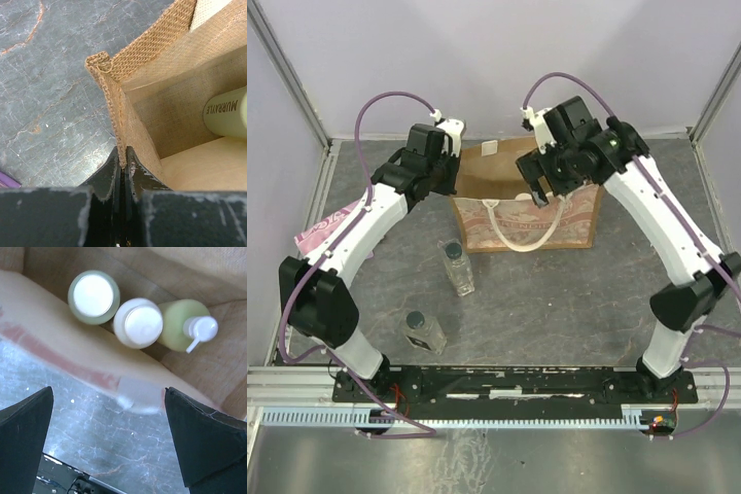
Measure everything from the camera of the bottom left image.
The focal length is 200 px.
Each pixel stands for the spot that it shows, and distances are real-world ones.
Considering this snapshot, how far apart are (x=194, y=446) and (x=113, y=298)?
0.632 feet

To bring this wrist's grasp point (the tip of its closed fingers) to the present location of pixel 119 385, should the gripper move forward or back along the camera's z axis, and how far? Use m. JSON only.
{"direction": "forward", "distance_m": 0.026}

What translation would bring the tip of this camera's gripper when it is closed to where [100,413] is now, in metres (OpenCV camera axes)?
(-0.040, 0.078, 0.296)

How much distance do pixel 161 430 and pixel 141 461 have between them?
0.097 meters

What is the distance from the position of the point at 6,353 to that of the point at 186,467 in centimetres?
39.6

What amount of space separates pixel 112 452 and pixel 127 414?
0.106 metres

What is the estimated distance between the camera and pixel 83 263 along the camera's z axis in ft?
1.175

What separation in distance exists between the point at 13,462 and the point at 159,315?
0.215 meters

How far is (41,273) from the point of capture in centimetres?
35.5

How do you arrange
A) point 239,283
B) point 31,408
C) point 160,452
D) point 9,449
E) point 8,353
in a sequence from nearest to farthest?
point 9,449
point 31,408
point 239,283
point 8,353
point 160,452

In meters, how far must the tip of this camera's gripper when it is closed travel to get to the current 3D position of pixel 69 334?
0.108

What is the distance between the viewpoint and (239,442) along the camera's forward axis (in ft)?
0.219

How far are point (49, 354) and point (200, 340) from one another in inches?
7.16

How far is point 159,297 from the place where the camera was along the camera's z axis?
38.8 cm

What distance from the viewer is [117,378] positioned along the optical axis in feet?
0.601

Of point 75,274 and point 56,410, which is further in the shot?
point 56,410

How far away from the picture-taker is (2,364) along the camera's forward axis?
39.3 cm

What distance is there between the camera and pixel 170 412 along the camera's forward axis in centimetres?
13.7

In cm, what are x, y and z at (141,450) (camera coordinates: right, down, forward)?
(4.2, 19.2, 48.3)

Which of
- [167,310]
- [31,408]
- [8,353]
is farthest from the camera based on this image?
[8,353]

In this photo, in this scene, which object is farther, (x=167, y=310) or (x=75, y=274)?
(x=75, y=274)

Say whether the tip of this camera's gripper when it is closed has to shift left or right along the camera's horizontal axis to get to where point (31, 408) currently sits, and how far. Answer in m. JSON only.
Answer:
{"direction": "left", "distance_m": 0.038}

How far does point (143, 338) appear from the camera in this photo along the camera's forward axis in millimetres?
254

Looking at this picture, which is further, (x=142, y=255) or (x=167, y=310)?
(x=142, y=255)

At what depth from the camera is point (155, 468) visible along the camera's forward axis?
502 mm

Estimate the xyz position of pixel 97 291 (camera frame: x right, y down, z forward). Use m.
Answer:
(-0.030, -0.092, 0.232)

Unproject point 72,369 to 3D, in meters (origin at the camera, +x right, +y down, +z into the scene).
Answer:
(-0.042, -0.001, 0.162)
